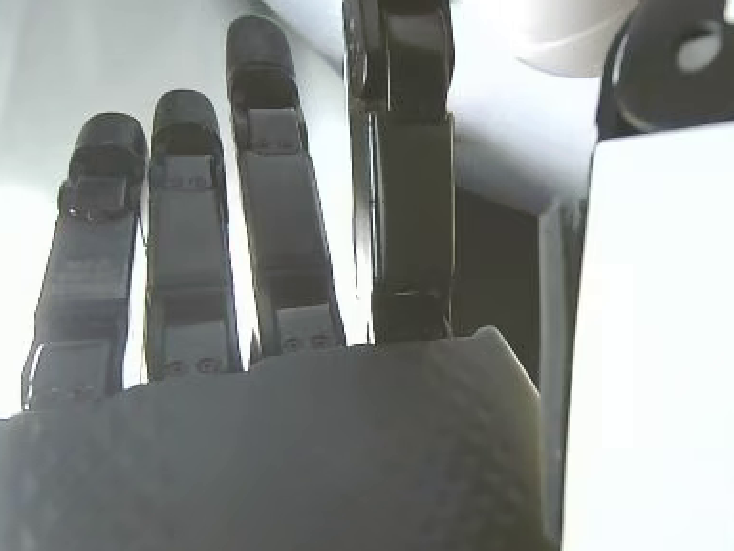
Estimate the camera's range to the point at <31, 123>. Answer in cm. Answer in a sentence. The picture puts the point at <31, 123> at a depth of 27.2 centimetres.
Distance from camera to the point at <8, 163>: does it exceed 20 centimetres? yep
is the point at <98, 33> further away than 10 centimetres from cam yep
Would you say the point at <136, 37> lies more than 43 centimetres from where the camera is? nope
How far does the camera sit from the point at <56, 73>? Answer in cm. Tell me briefly. The camera depth at the point at <56, 73> is 27.5 centimetres.
Checking: how far is the point at <161, 16> from my camera right now? Answer in cm. Answer in a sentence. The point at <161, 16> lies at roughly 30.9 centimetres from the camera.
